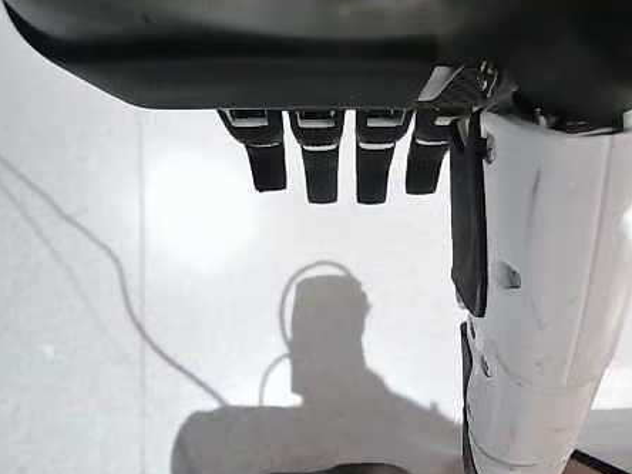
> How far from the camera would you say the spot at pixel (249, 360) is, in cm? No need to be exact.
52 centimetres
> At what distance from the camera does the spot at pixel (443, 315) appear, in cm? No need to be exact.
50 centimetres
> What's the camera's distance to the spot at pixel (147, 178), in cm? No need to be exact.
59 centimetres
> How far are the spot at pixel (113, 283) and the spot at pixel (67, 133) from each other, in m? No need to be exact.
0.22 metres
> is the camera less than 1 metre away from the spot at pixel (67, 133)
yes
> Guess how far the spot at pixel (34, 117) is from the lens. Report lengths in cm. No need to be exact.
64 centimetres
